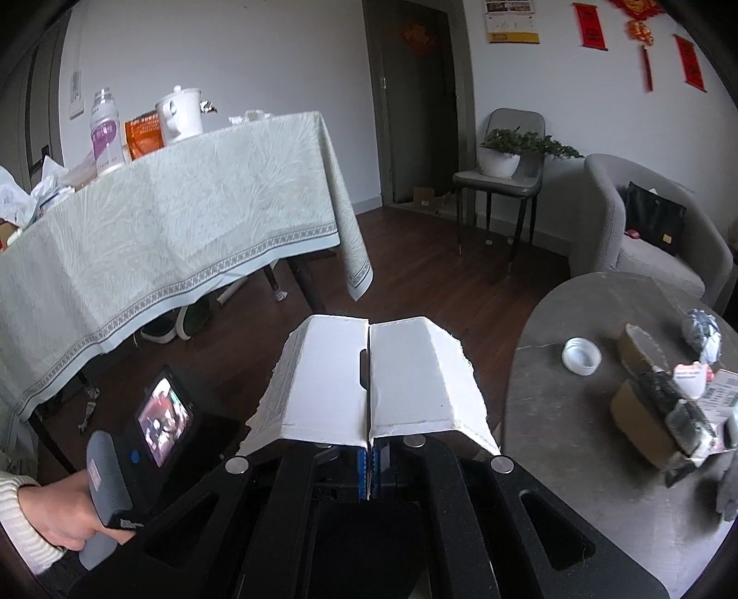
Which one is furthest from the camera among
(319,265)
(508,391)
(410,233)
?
(410,233)

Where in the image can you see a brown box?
[645,429]

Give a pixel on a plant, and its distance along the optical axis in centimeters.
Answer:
[509,141], 97.8 centimeters

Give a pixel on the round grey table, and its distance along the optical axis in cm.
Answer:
(576, 498), 9.3 cm

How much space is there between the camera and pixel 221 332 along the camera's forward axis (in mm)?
1102

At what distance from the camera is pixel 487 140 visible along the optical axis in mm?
1067

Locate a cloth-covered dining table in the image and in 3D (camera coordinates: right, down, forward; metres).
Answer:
(161, 222), at (-0.342, -0.146, 0.361)

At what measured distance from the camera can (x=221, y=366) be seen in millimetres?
940

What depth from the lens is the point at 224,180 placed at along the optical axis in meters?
0.41

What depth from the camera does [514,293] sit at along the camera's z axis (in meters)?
1.14

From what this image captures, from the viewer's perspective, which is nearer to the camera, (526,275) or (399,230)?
(526,275)

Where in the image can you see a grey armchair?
(604, 203)

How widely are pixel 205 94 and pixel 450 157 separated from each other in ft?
7.10

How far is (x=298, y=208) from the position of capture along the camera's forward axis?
0.51 metres

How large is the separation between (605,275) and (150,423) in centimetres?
47.0

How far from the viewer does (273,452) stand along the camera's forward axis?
0.07 m

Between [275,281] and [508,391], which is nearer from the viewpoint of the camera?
[508,391]

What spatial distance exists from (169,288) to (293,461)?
494 millimetres

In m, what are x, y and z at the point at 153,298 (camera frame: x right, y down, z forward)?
(-0.395, -0.021, 0.411)

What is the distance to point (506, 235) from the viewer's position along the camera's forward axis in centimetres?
164.8

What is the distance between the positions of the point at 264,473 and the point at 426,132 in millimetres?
2678

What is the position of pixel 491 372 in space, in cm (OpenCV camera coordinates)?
(38.3, 19.5, 81.0)
